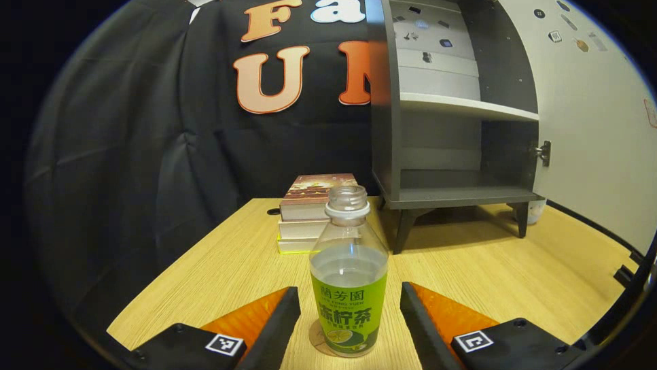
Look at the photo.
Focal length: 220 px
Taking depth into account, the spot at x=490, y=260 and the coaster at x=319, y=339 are 35.4 cm apart.
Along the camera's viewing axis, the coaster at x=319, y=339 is 21.9 cm out.
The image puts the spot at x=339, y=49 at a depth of 67.8 cm.
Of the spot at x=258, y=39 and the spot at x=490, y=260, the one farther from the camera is the spot at x=258, y=39.
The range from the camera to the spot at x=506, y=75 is 38.0 cm.
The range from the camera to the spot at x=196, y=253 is 42.7 cm.
